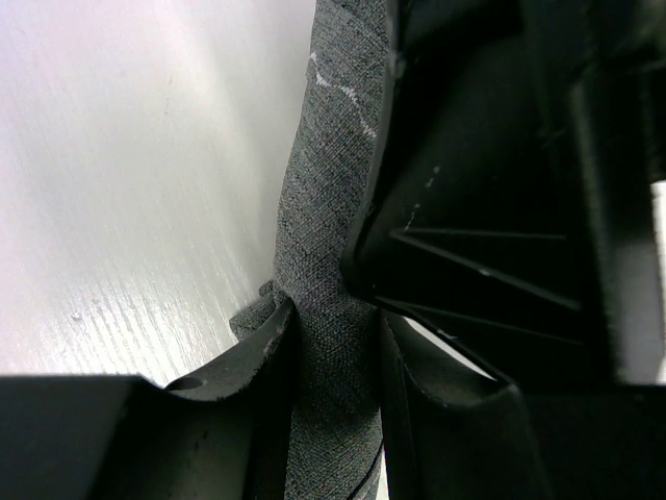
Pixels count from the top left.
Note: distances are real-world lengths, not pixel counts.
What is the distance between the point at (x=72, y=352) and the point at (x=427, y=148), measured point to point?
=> The real-world distance between the point at (x=72, y=352) and the point at (x=427, y=148) is approximately 136 mm.
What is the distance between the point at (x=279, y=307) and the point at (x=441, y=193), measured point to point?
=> The real-world distance between the point at (x=279, y=307) and the point at (x=441, y=193) is approximately 75 mm.
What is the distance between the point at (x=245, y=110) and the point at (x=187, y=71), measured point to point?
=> The real-world distance between the point at (x=245, y=110) and the point at (x=187, y=71) is approximately 24 mm.
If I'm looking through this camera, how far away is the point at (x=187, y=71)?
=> Seen from the camera, the point at (x=187, y=71) lies at a depth of 145 mm.
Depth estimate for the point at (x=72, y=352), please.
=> From the look of it, the point at (x=72, y=352) is 138 mm from the camera.
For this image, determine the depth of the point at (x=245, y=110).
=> The point at (x=245, y=110) lies at roughly 150 mm from the camera.
